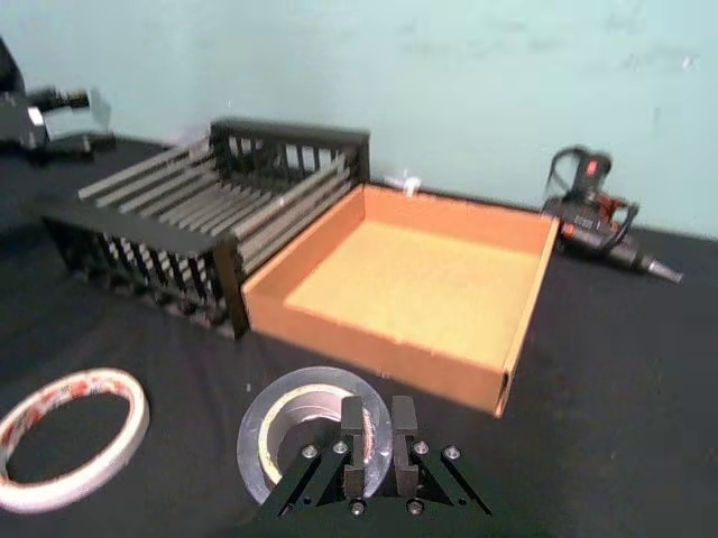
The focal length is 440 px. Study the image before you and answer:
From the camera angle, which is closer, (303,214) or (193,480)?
(193,480)

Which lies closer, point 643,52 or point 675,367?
point 675,367

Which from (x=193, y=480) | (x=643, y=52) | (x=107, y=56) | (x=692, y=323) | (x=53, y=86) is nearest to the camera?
(x=193, y=480)

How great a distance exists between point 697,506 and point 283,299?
299 millimetres

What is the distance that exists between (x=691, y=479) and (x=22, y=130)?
571 millimetres

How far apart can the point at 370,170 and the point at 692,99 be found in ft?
1.147

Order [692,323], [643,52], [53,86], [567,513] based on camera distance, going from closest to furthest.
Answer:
[567,513] → [692,323] → [643,52] → [53,86]

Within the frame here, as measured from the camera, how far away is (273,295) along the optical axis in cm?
36.2

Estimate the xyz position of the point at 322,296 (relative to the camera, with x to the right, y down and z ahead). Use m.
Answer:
(-0.034, 0.018, 0.386)

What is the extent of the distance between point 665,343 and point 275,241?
307 millimetres

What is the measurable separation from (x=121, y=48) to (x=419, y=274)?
658 millimetres

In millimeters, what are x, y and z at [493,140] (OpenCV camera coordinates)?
(146, -150, 490)

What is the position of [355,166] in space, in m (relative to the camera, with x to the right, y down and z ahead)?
(-0.007, -0.114, 0.463)

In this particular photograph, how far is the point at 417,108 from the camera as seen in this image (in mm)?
514

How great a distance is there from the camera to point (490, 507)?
134mm

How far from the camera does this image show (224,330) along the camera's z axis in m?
0.350

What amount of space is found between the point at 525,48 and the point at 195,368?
0.416 m

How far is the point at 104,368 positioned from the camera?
0.330 m

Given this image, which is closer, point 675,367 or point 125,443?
point 125,443

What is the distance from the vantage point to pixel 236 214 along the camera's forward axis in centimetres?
50.1

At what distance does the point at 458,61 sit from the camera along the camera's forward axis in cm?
46.3

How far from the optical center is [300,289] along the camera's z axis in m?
0.394

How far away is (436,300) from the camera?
372 mm
